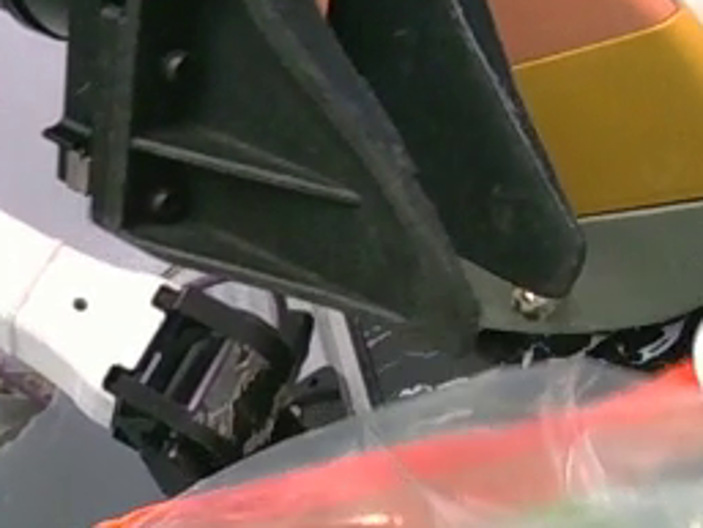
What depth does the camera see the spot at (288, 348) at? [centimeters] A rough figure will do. 55
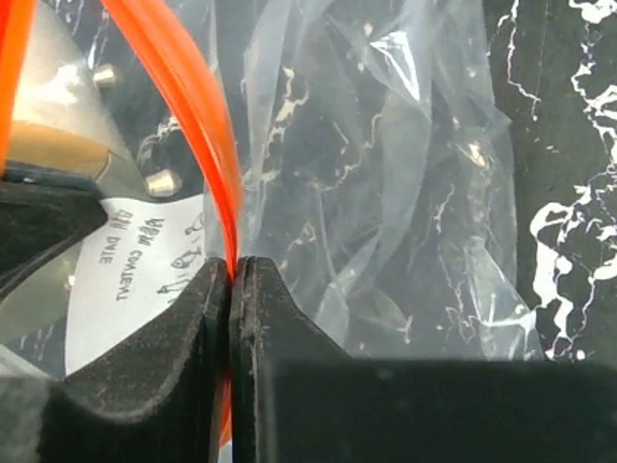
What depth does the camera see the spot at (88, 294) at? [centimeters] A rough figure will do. 20
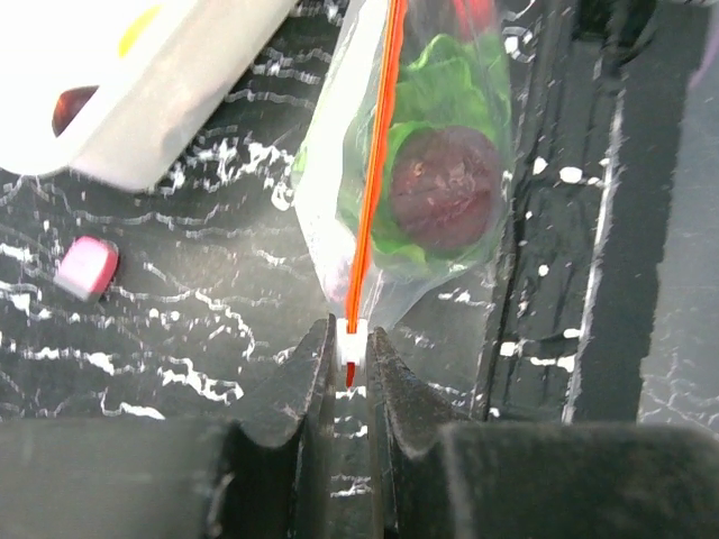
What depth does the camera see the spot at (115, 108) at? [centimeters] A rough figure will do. 34
